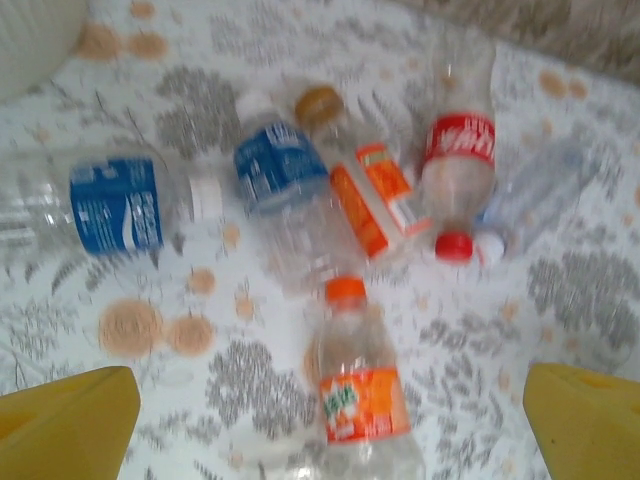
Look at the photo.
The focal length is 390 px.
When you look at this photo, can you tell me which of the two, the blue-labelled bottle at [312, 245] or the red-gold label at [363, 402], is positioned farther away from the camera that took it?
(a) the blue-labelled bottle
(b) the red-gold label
(a) the blue-labelled bottle
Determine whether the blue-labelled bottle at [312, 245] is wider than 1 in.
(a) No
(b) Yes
(b) Yes
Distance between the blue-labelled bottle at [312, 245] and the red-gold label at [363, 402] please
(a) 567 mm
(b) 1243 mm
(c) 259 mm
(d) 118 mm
(d) 118 mm
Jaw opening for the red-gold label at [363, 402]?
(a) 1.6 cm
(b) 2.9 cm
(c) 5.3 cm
(c) 5.3 cm
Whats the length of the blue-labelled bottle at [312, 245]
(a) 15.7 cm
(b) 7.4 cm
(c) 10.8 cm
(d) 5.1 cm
(a) 15.7 cm
